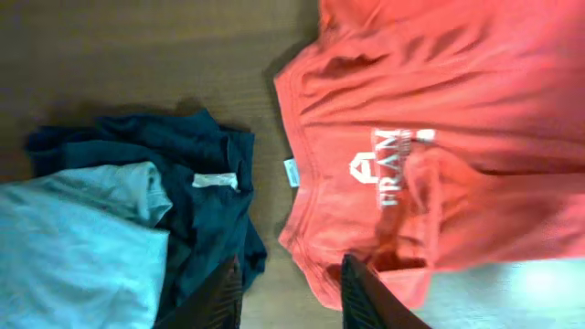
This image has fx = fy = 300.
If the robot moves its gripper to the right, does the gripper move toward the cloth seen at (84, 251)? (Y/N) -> N
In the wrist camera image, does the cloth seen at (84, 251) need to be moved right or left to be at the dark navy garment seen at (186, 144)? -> right
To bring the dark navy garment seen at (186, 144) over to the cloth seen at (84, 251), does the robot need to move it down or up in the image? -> down
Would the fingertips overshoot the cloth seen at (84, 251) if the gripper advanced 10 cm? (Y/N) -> N
